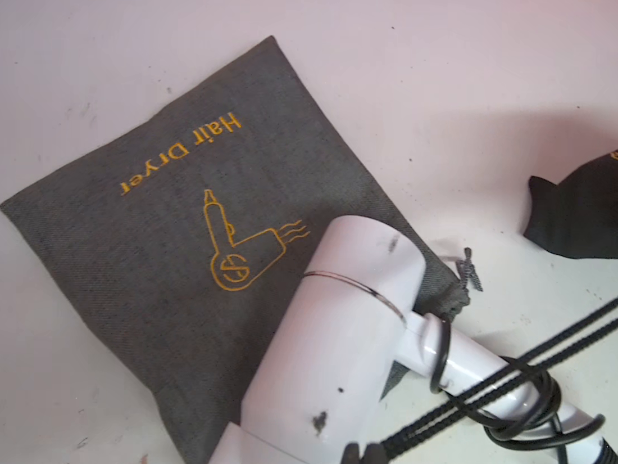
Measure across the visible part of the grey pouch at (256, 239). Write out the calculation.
Real size ≈ 19.0 cm
Edges: (108, 346), (361, 164)
Apparent size = √((361 - 108)² + (346 - 164)²) = 312 px
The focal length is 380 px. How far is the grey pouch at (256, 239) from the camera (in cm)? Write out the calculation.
Depth = focal length × real size / apparent size = 380 × 19.0 / 312 = 23.1 cm
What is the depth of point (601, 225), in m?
0.26
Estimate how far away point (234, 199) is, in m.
0.25
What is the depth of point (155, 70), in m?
0.30
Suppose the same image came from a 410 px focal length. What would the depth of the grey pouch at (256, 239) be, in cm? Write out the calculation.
Depth = focal length × real size / apparent size = 410 × 19.0 / 312 = 25.0 cm
